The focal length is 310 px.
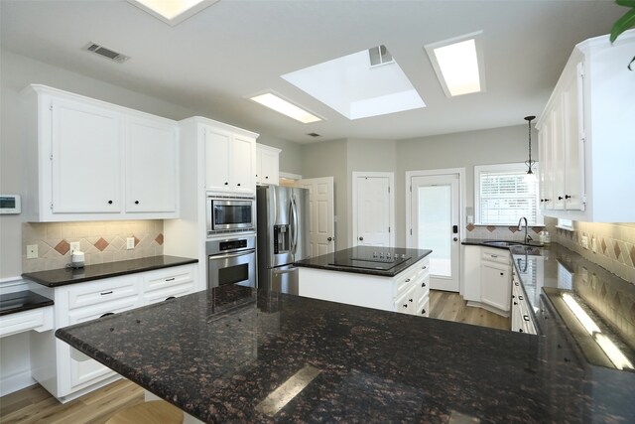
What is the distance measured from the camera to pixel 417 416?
1.98 ft

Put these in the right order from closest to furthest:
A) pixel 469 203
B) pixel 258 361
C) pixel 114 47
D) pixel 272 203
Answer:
pixel 258 361 < pixel 114 47 < pixel 272 203 < pixel 469 203

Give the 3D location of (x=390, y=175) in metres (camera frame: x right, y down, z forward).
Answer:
(1.30, -0.65, 5.53)

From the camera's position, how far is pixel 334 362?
0.83 metres

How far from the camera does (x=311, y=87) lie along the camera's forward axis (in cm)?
333

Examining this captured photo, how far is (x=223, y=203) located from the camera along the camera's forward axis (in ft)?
10.9

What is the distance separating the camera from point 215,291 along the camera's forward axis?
1577 millimetres

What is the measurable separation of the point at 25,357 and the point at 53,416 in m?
0.69

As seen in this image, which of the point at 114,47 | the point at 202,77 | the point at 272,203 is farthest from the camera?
the point at 272,203

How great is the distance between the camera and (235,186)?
11.5 ft

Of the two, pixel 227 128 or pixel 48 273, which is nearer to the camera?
pixel 48 273

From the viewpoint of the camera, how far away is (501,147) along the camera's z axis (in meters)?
4.73

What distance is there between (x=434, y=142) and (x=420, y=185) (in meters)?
0.75

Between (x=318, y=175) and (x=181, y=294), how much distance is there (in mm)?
3278

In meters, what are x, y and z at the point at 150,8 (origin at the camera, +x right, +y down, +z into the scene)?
(-1.03, -1.26, 1.92)

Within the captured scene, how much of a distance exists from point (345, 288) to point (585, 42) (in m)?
2.10

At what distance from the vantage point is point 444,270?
5203 mm

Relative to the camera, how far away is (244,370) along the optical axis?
2.58ft

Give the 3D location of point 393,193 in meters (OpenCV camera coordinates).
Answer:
(1.35, -0.34, 5.54)

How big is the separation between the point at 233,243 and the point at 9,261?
5.83 feet

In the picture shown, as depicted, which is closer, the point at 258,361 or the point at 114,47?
the point at 258,361

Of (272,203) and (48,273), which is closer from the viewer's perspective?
(48,273)

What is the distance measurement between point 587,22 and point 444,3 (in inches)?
41.0
